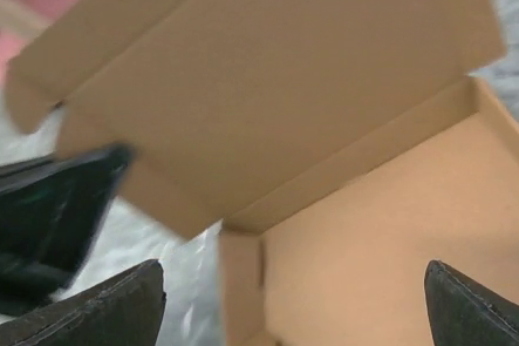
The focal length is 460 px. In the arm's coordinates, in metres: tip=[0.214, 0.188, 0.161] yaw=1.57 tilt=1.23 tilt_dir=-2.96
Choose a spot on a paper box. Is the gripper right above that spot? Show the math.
Paper box: pixel (395, 242)
Going straight down, the gripper lands at: (417, 315)
Offset right in the picture ≈ -0.011 m
Offset up in the picture ≈ 0.047 m
Picture right, in the arm's axes = (cos(yaw), sin(yaw)) = (cos(1.57), sin(1.57)) = (0.001, 1.000)
Picture up, in the arm's axes = (-sin(yaw), cos(yaw)) = (-1.000, 0.001)
Move = offset right * picture right + offset up * picture up = -0.011 * (0.001, 1.000) + 0.047 * (-1.000, 0.001) = (-0.047, -0.011) m
Goal = tip + move = (0.214, 0.188) + (-0.047, -0.011) = (0.167, 0.177) m
Distance to move = sqrt((-0.047)^2 + (-0.011)^2) = 0.048 m
Lined up (within 0.02 m)? 0.048 >= 0.02, so no
